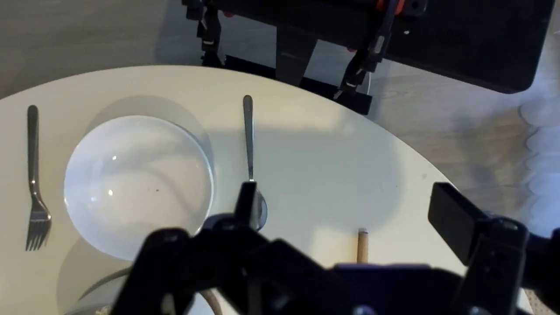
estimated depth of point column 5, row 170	0.434m.
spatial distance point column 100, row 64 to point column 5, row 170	0.890m.
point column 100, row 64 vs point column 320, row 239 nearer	Point column 320, row 239.
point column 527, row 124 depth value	1.275m.
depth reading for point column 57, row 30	1.178m.
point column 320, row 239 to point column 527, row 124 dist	1.253m.
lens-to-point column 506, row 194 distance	1.274m.
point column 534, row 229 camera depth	1.287m.
